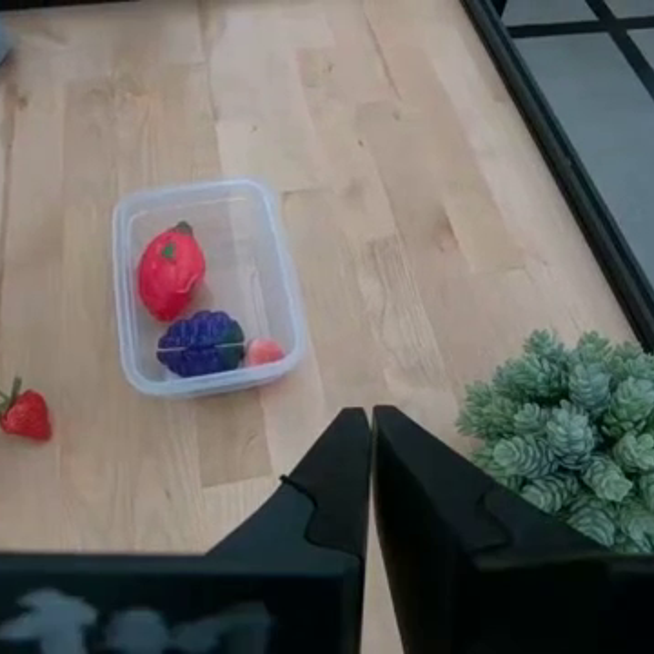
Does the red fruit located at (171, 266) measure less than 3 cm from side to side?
No
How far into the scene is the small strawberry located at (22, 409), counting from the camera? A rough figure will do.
39 cm
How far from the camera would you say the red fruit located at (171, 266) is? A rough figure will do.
42 cm
